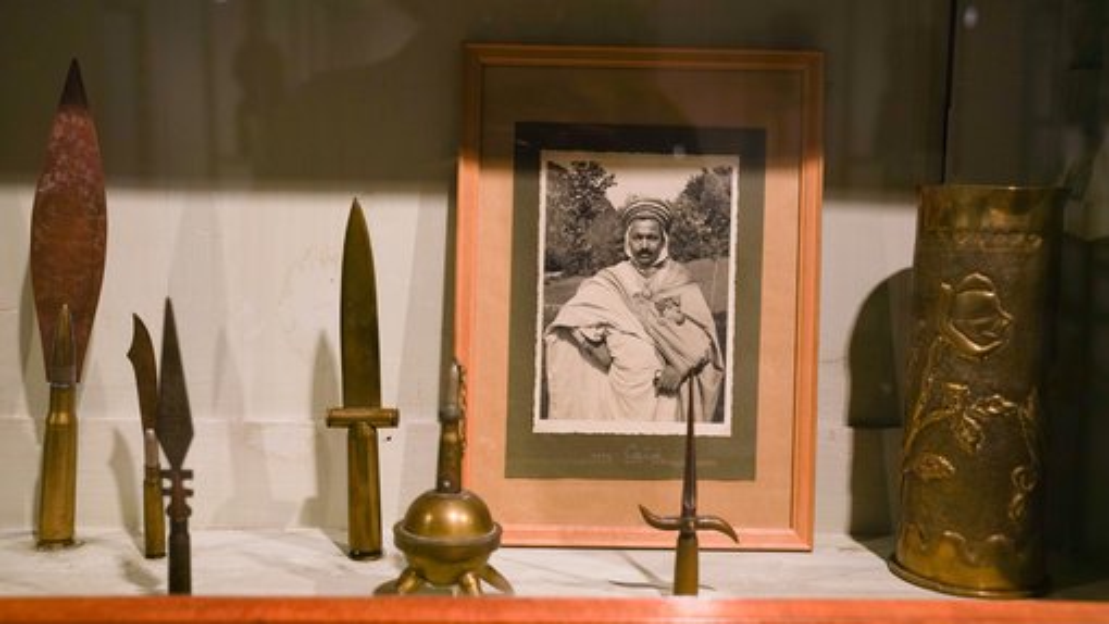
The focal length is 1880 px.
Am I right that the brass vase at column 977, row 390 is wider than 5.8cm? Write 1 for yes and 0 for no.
1
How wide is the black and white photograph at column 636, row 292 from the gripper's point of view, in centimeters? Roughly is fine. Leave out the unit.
12
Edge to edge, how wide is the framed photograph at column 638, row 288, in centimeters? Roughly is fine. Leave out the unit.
22
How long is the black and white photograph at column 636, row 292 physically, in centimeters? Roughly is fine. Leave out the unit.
17
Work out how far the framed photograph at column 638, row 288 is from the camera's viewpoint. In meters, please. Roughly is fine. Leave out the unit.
1.17
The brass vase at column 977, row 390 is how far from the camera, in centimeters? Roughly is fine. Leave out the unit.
108
